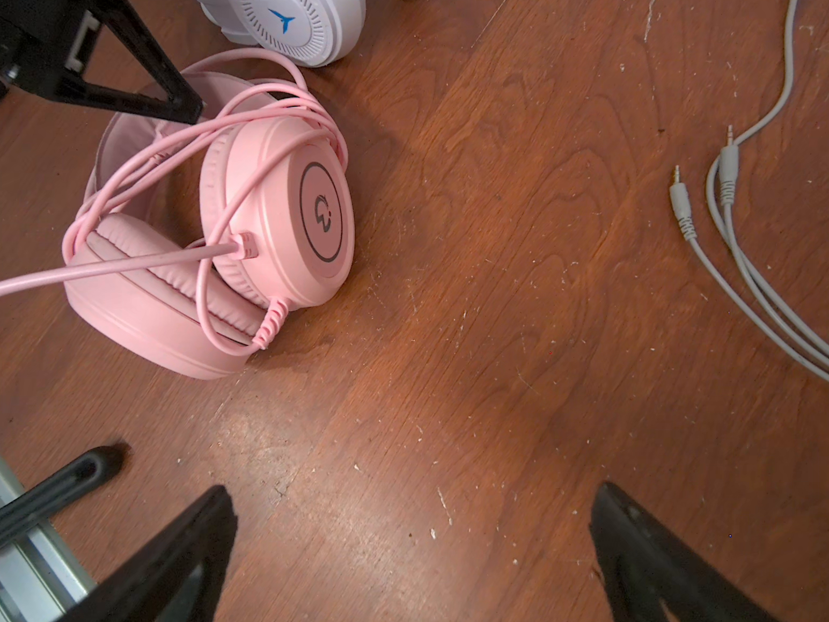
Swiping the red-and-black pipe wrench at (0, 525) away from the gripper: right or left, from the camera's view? left
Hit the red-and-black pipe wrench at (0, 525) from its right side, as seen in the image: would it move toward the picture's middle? no
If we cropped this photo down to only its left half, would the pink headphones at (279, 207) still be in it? yes
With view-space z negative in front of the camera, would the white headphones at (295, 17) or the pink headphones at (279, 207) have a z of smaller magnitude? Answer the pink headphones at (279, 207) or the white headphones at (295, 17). the pink headphones
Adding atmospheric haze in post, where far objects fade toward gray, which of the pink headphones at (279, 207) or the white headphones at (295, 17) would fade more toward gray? the white headphones
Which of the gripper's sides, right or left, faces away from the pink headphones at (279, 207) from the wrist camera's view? right
